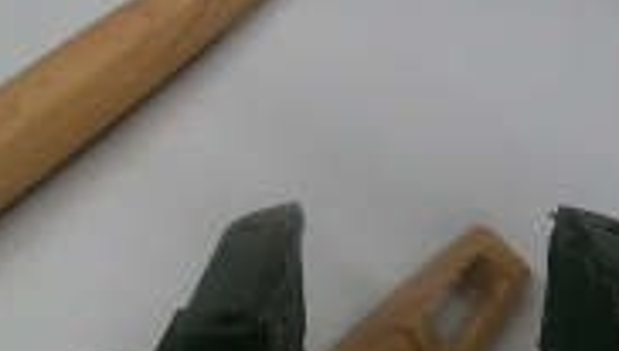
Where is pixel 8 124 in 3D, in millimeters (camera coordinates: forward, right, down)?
(160, -63, -10)

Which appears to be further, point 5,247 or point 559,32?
point 559,32

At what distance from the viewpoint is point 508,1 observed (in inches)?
7.71

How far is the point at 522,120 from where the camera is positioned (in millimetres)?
175

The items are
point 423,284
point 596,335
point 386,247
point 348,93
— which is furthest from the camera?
point 348,93

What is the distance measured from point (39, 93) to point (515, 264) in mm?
107

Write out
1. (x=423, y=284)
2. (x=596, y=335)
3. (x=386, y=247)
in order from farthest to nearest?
(x=386, y=247), (x=423, y=284), (x=596, y=335)

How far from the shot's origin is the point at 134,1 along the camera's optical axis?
18.4 centimetres

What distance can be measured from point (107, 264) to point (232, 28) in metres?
0.071

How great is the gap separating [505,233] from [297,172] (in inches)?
1.92

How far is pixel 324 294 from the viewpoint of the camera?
6.05 inches

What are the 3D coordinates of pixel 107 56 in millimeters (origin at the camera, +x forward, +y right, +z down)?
(173, -46, -27)

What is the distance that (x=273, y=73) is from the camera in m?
0.188

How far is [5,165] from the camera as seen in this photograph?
159 mm

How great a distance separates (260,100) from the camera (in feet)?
0.601

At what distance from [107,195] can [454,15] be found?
0.323 feet

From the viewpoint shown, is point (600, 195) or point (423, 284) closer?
point (423, 284)

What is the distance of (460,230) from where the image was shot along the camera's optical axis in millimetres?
160

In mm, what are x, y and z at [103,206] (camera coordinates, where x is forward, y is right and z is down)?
(169, -46, 7)

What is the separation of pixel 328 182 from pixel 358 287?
0.027 m

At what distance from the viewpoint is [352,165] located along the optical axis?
0.171 metres

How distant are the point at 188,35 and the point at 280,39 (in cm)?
2.4

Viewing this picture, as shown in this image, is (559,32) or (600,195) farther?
(559,32)
